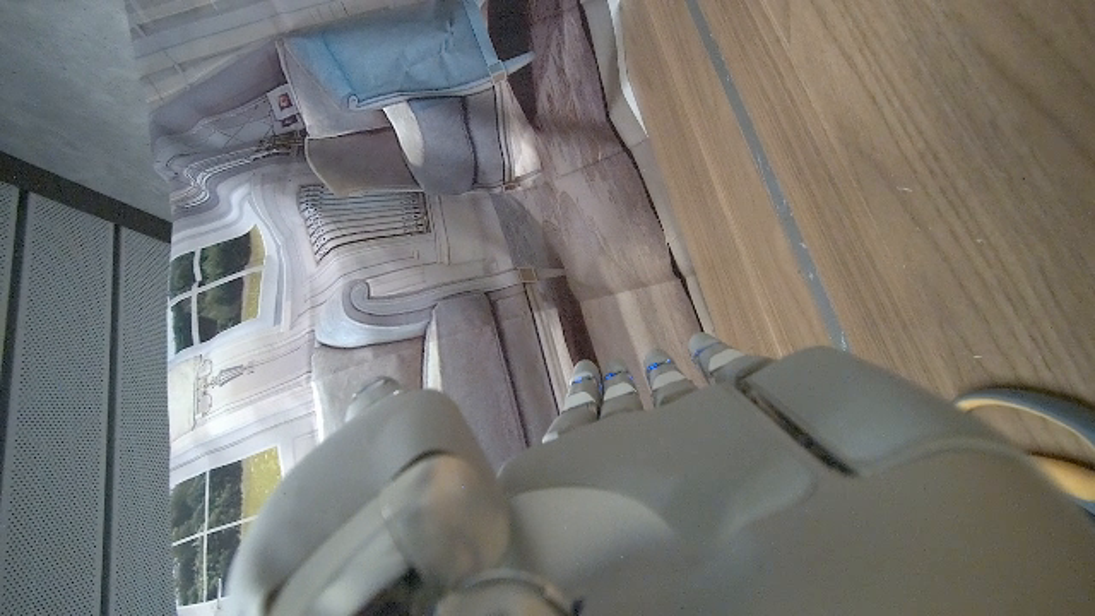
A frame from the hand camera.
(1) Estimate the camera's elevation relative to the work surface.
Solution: 172 mm
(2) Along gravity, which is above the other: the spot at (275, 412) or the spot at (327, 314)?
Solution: The spot at (275, 412)
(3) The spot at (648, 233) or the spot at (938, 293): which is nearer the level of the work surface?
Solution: The spot at (938, 293)
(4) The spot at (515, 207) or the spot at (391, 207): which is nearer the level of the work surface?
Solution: The spot at (515, 207)
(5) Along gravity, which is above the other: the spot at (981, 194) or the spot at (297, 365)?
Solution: The spot at (297, 365)
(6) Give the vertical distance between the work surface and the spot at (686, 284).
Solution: 17 mm
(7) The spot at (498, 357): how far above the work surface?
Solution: 293 mm
